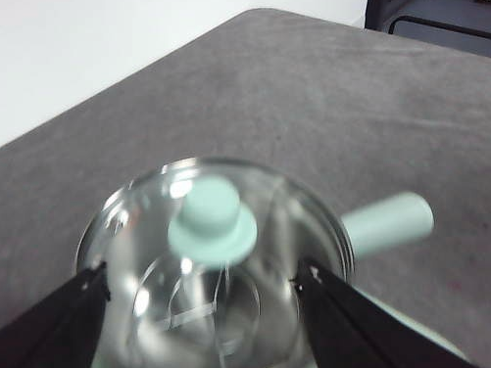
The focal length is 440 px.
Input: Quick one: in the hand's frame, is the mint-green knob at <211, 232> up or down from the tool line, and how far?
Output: down 43 millimeters
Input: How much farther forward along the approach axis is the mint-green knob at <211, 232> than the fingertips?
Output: 102 millimeters
